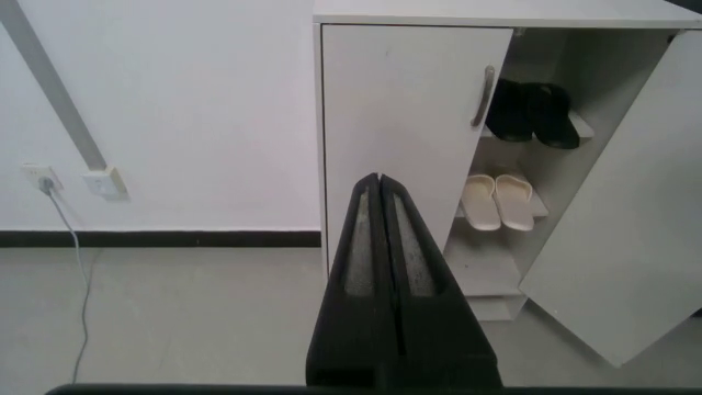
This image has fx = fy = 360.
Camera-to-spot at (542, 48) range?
The camera is 73.3 centimeters from the spot at (542, 48).
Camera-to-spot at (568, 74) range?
The camera is 70.8 centimeters from the spot at (568, 74).
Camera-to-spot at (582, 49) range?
The camera is 66.7 centimeters from the spot at (582, 49).
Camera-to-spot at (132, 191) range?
The camera is 95.2 centimeters from the spot at (132, 191).
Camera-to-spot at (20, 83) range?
The camera is 75.4 centimeters from the spot at (20, 83).
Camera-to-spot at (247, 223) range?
The camera is 104.4 centimeters from the spot at (247, 223).
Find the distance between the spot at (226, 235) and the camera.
Approximately 106.9 centimeters.
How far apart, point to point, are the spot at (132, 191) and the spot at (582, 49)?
Approximately 107.8 centimeters.
